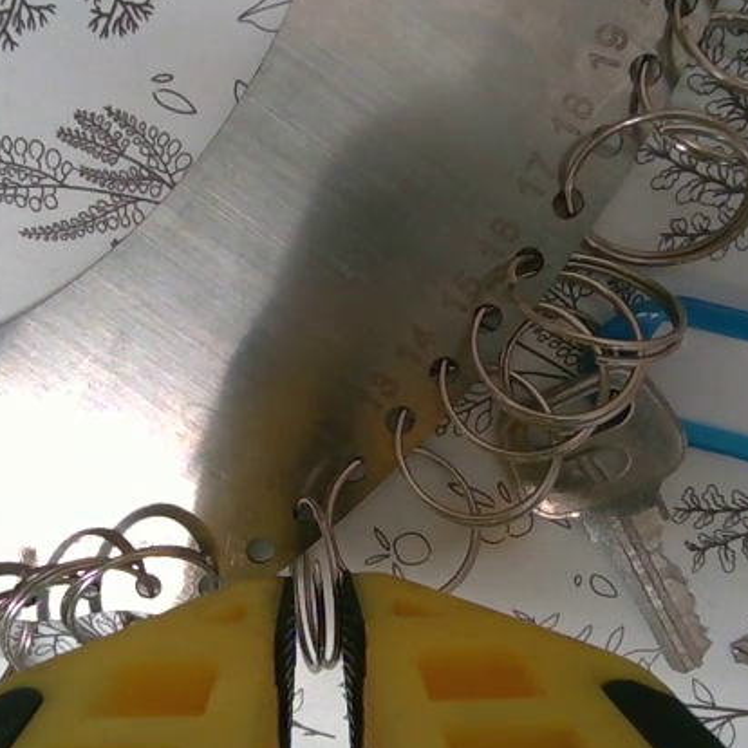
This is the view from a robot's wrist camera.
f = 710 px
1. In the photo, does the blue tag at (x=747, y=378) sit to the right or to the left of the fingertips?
Right.
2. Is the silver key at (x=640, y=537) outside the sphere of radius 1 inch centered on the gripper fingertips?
Yes.
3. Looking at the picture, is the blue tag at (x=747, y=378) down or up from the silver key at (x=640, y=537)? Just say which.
Up.
